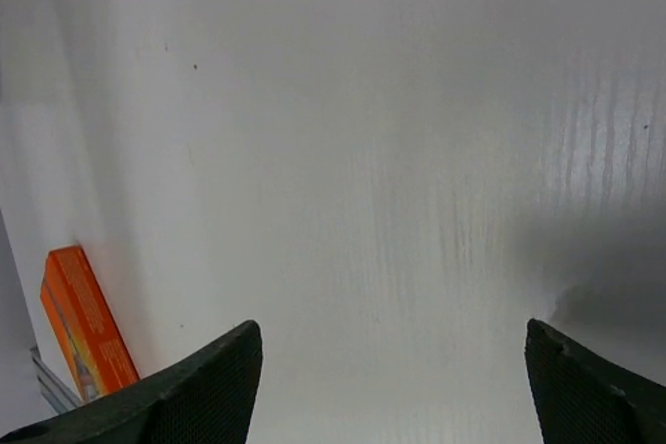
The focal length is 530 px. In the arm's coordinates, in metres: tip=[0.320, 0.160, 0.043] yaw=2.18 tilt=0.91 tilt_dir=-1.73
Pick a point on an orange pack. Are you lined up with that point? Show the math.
Orange pack: pixel (76, 310)
Going straight down, the gripper lands at: (464, 301)
Error right in the picture ~ -0.374 m
Error up in the picture ~ -0.097 m
Picture right, in the arm's axes = (cos(yaw), sin(yaw)) = (cos(2.18), sin(2.18)) = (-0.572, 0.820)
Picture up, in the arm's axes = (-sin(yaw), cos(yaw)) = (-0.820, -0.572)
Move = error right * picture right + error up * picture up = -0.374 * (-0.572, 0.820) + (-0.097) * (-0.820, -0.572) = (0.293, -0.251) m
Goal = tip + move = (0.320, 0.160) + (0.293, -0.251) = (0.613, -0.091) m
Distance to move = sqrt(0.293**2 + (-0.251)**2) = 0.386 m
Lined up (within 0.02 m)? 0.386 >= 0.02, so no
